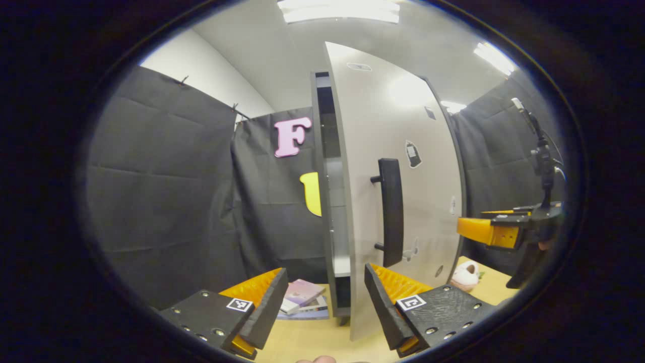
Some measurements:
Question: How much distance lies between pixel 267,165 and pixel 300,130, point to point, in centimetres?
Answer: ~37.7 centimetres

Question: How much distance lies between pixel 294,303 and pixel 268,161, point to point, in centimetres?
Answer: ~102.1 centimetres

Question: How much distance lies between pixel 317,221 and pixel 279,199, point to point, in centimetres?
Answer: ~29.9 centimetres

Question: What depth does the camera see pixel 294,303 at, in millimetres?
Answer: About 474 millimetres from the camera.

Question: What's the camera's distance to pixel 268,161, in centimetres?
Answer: Approximately 111.9 centimetres.

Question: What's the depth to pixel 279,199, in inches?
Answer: Close to 41.6 inches.

